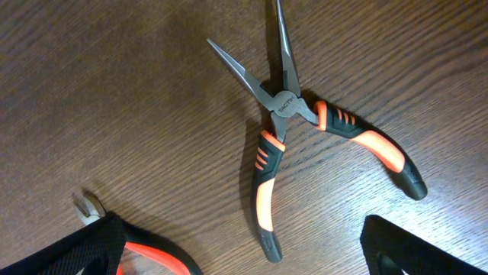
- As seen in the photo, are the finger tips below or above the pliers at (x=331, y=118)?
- below
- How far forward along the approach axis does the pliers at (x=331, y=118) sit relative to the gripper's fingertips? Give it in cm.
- approx. 6.6 centimeters
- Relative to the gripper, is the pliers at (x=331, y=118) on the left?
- no
